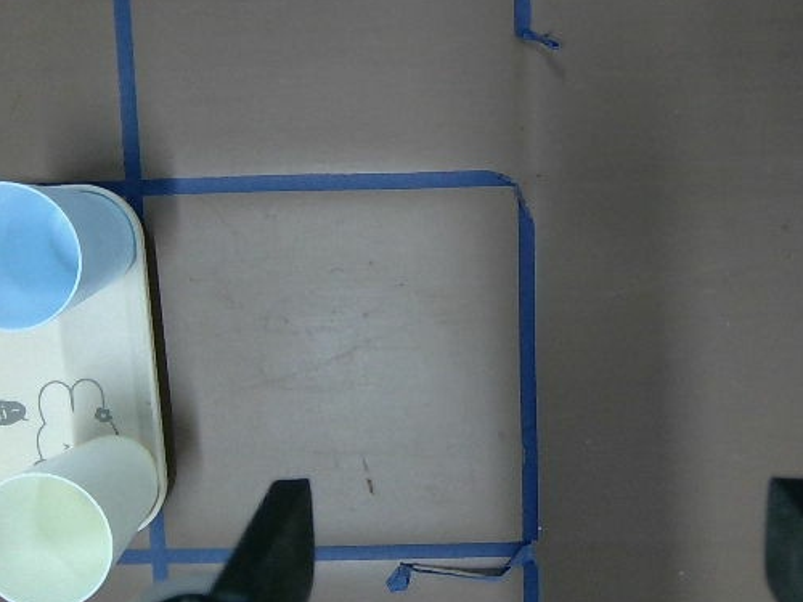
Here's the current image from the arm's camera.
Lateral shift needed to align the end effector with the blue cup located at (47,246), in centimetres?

Something like 28.5 cm to the left.

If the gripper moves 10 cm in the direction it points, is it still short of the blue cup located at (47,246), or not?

yes

